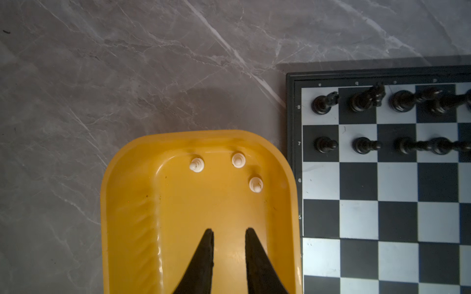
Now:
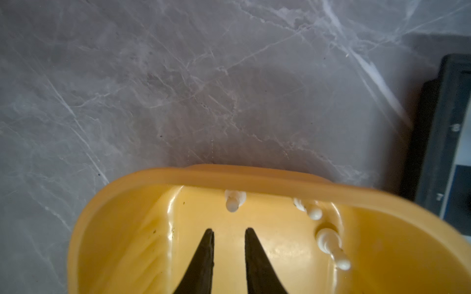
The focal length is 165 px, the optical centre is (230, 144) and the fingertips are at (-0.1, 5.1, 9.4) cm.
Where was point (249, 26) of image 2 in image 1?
[196, 66]
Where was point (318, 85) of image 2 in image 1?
[238, 94]
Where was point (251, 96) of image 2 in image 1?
[201, 104]
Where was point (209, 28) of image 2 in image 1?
[173, 69]
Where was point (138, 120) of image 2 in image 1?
[132, 128]
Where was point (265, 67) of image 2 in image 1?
[207, 87]
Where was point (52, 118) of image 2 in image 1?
[72, 134]
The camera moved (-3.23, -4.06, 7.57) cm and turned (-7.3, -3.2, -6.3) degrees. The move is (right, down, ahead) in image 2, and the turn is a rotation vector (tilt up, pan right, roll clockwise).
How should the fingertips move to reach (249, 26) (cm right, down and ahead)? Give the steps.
Match in image 1: (196, 66)
Lens distortion: small
Without the rotation = (196, 66) rotated by (7.3, 3.2, 6.3) degrees = (214, 36)
Parallax in x = 214 - 249 = -35 px
Pixels from centre = 214 - 230 = -16 px
Depth = (focal length * move right - pixels from centre * move ahead) / parallax = (165 * (-3.23) - (-16) * 7.57) / (-35) = (-532.95 - (-121.12)) / (-35) = -411.83 / (-35) = 11.8 cm
Right of the camera: about 1.4 cm
Down from the camera: about -7.9 cm
Offset = (right, down, depth) - fingertips = (1.4, -7.9, 11.8) - (-0.1, 5.1, 9.4) = (1.5, -13.0, 2.4) cm
Between the fingers? no
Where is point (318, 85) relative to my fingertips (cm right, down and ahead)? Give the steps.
Match in image 1: (238, 94)
Lens distortion: small
Without the rotation = (238, 94) rotated by (7.3, 3.2, 6.3) degrees = (255, 71)
Parallax in x = 255 - 318 = -63 px
Pixels from centre = 255 - 230 = 25 px
Depth = (focal length * move right - pixels from centre * move ahead) / parallax = (165 * (-3.23) - 25 * 7.57) / (-63) = (-532.95 - 189.25) / (-63) = -722.2 / (-63) = 11.5 cm
Right of the camera: about 6.1 cm
Down from the camera: about -3.8 cm
Offset = (right, down, depth) - fingertips = (6.1, -3.8, 11.5) - (-0.1, 5.1, 9.4) = (6.2, -8.9, 2.1) cm
Between the fingers? no
